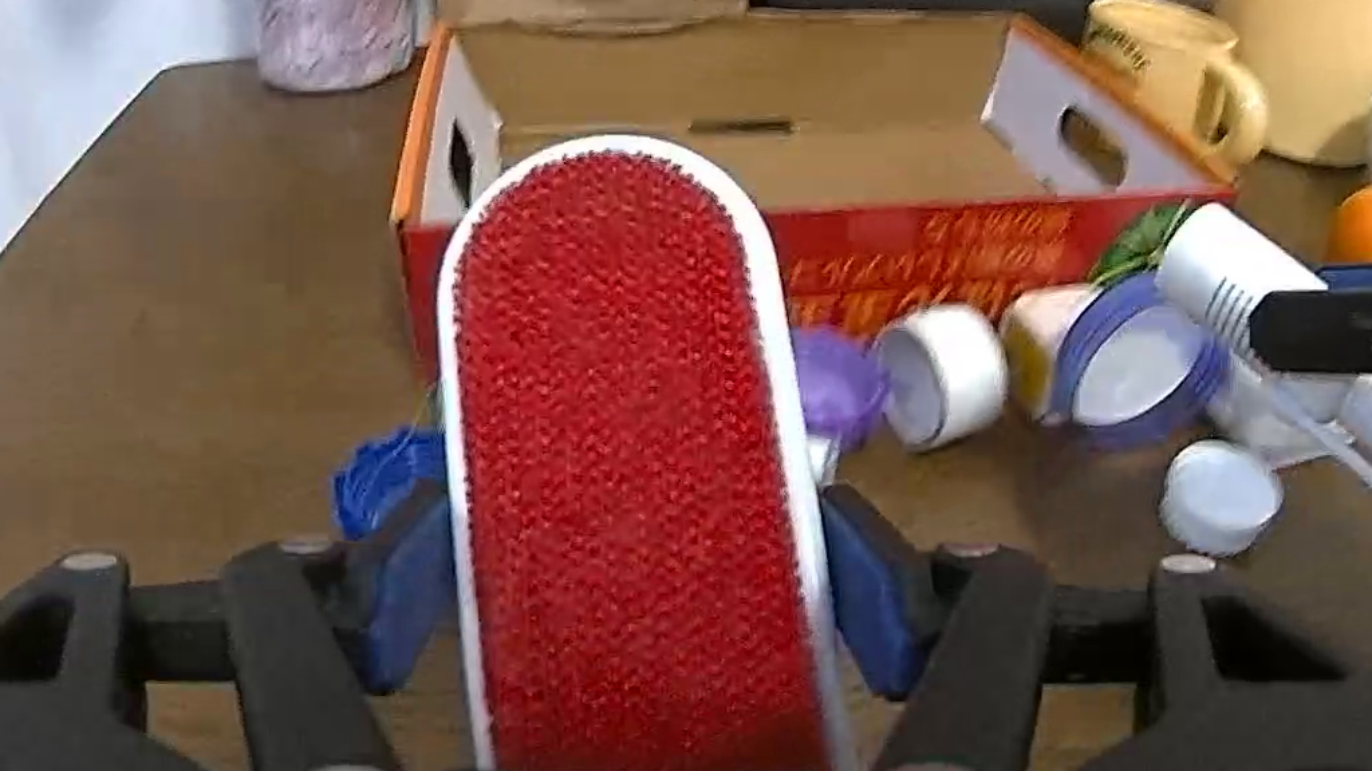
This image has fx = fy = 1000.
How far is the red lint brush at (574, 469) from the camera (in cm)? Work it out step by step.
Physical size: about 4.6 cm
Edges: (447, 481), (806, 449)
Size in the image = sqrt((806 - 447)^2 + (481 - 449)^2) = 360 px
Depth = focal length * physical size / size in the image = 1000 * 4.6 / 360 = 12.8 cm
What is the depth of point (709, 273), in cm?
13.0
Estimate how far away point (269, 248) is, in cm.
45.3
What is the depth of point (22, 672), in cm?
7.7
